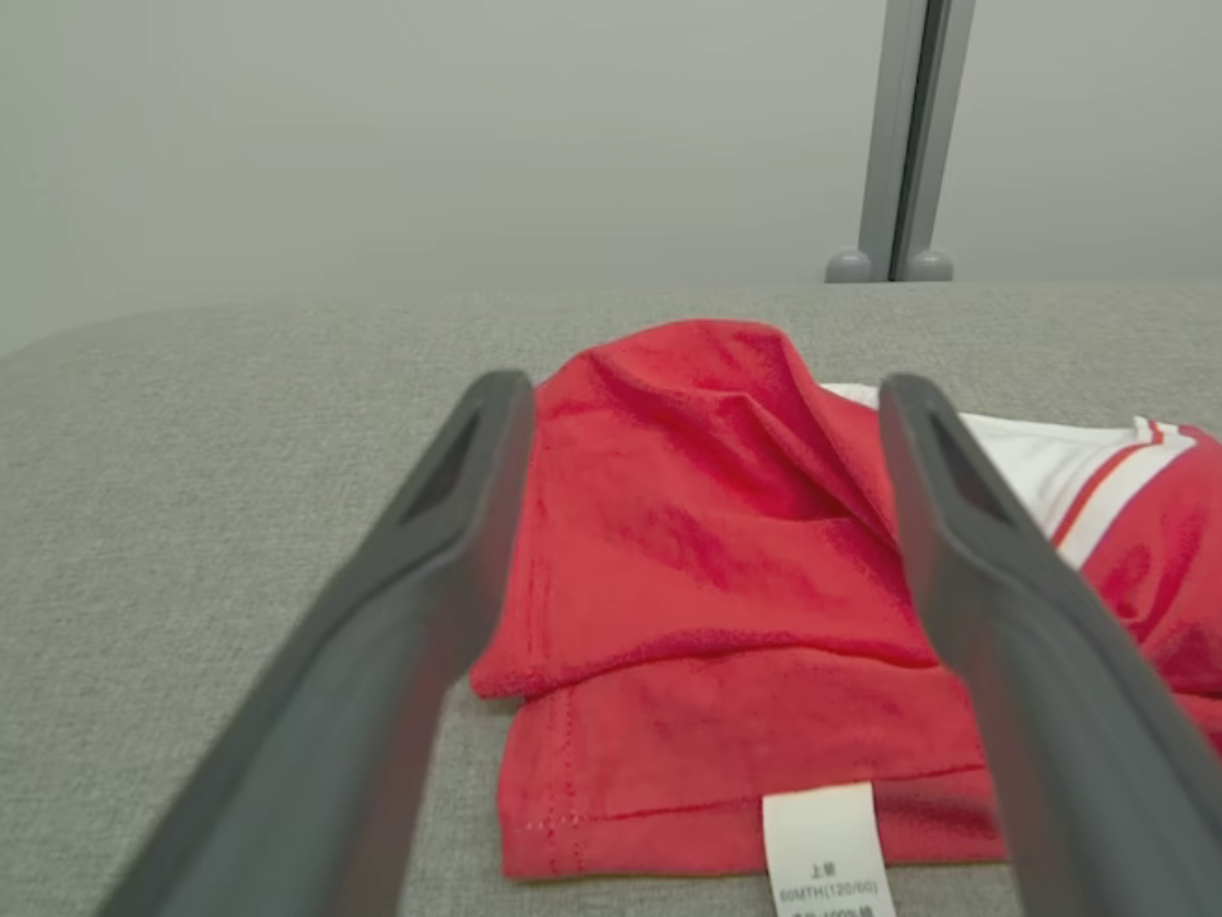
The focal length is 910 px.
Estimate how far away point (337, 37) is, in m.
0.67
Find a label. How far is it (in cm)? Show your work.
Location: (828, 867)
Edge pixels: (769, 883), (883, 860)
Size in the image = sqrt((883 - 769)^2 + (883 - 860)^2) = 116 px
True size: about 2.6 cm
Distance = focal length * true size / size in the image = 910 * 2.6 / 116 = 20.4 cm
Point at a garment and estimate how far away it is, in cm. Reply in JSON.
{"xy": [698, 567], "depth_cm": 25.5}
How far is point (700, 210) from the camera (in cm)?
75.3
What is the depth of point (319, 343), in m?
0.42
